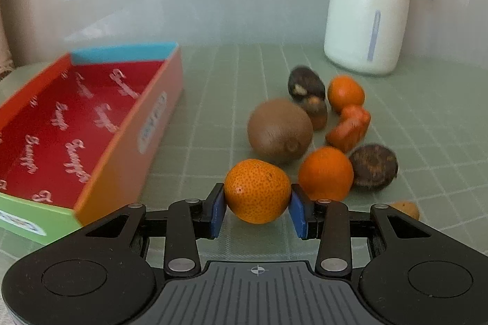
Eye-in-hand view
Question: If the camera had to face away from the box seen at (67, 151), which way would it rotate, left or right?
Options: right | left
Answer: right

Question: If the gripper traveled in a straight line from the camera to each object, which trip would be shorter, the kiwi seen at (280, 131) or the dark wrinkled fruit seen at (303, 84)?
Options: the kiwi | the dark wrinkled fruit
Answer: the kiwi

Question: If you set aside whichever of the dark wrinkled fruit seen at (303, 84) and the kiwi is farther from the camera, is the kiwi what remains?
Options: yes | no
Answer: yes

